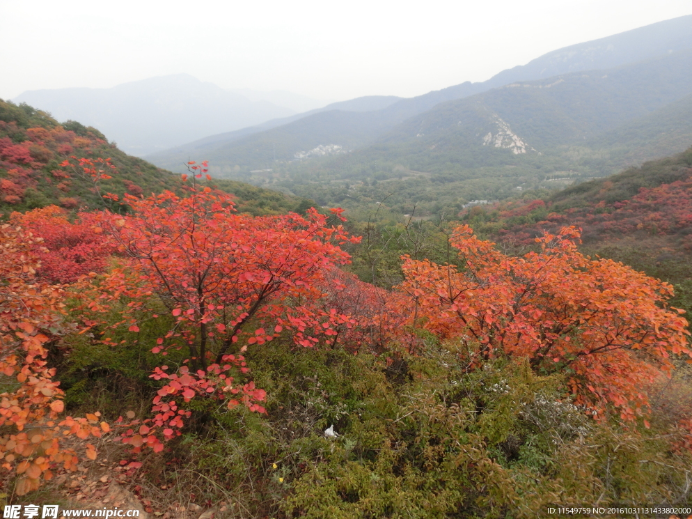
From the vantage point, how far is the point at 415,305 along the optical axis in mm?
6236

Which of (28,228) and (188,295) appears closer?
(188,295)

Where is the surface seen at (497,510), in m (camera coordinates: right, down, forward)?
(1.49, 2.47, 2.90)

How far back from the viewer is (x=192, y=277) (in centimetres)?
406

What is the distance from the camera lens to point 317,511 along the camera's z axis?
299 cm

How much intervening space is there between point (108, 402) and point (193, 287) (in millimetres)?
2353

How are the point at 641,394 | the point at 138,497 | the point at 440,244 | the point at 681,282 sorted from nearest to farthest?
the point at 138,497
the point at 641,394
the point at 681,282
the point at 440,244

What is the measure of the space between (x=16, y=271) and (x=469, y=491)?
6.19m

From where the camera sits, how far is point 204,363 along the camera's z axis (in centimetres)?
429

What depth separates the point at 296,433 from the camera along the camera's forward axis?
399 cm

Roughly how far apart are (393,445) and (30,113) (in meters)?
40.3

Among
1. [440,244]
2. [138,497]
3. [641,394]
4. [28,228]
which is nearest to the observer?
[138,497]

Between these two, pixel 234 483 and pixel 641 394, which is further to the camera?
pixel 641 394

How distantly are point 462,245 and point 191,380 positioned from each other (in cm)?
631

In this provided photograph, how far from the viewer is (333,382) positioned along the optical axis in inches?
185

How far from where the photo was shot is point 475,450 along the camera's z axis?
9.33ft

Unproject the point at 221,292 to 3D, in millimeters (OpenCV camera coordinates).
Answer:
(-1839, 496, 4362)

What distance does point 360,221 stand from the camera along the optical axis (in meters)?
41.3

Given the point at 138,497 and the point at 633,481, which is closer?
the point at 633,481

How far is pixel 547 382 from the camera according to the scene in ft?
13.9

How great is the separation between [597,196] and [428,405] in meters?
42.5

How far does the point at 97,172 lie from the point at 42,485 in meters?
3.92

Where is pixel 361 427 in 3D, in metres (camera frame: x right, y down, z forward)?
(0.21, 2.26, 3.97)
